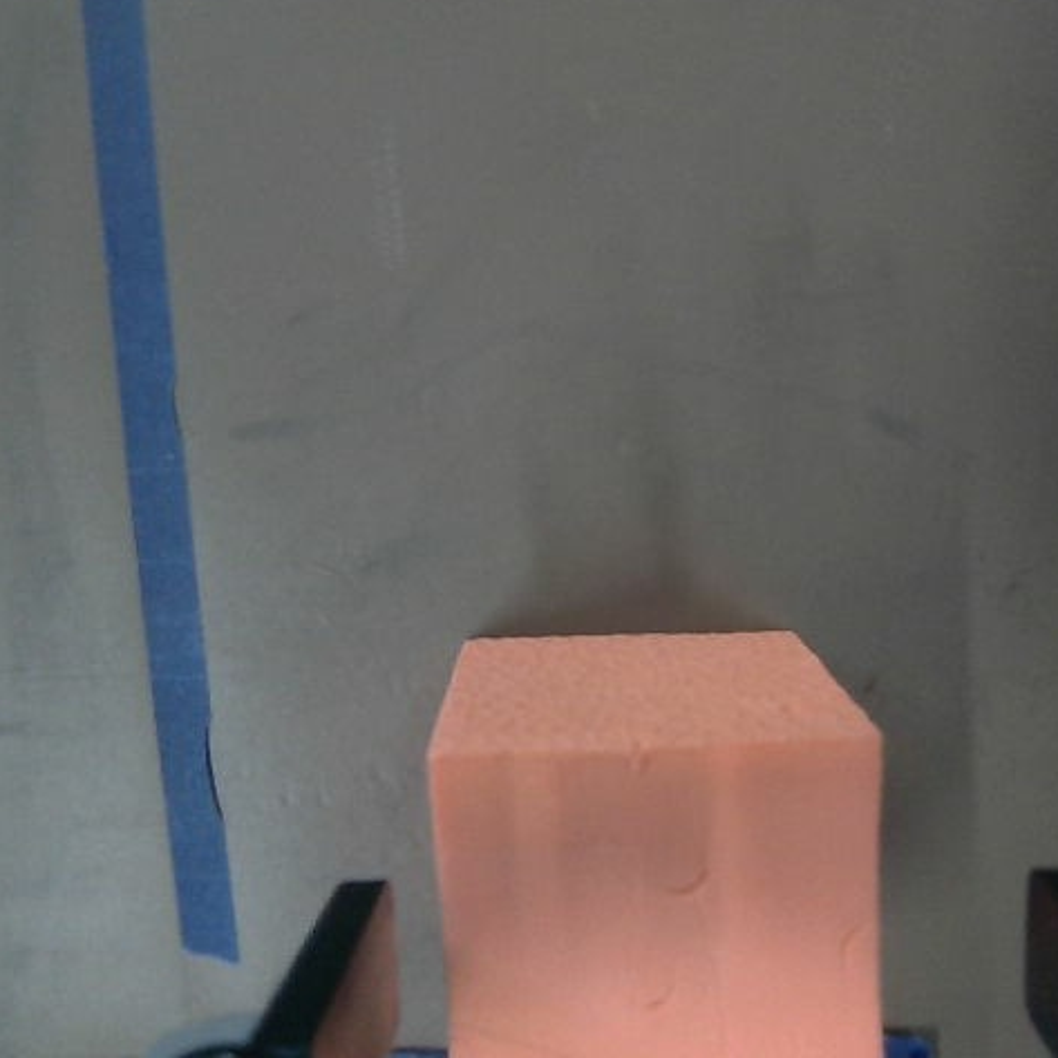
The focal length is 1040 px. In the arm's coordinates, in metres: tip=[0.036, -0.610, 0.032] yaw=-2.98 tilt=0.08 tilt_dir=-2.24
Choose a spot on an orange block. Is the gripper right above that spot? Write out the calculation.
Orange block: at (658, 801)
Where the gripper would land: (703, 898)
Offset right in the picture ~ -0.009 m
Offset up in the picture ~ 0.024 m
Picture right, in the arm's axes = (cos(yaw), sin(yaw)) = (cos(-2.98), sin(-2.98)) = (-0.987, -0.161)
Picture up, in the arm's axes = (-sin(yaw), cos(yaw)) = (0.161, -0.987)
Move = offset right * picture right + offset up * picture up = -0.009 * (-0.987, -0.161) + 0.024 * (0.161, -0.987) = (0.013, -0.022) m
New position = tip + move = (0.036, -0.610) + (0.013, -0.022) = (0.049, -0.632) m
Distance to move = sqrt(0.013**2 + (-0.022)**2) = 0.026 m
Lined up (within 0.02 m)? 0.026 >= 0.02, so no
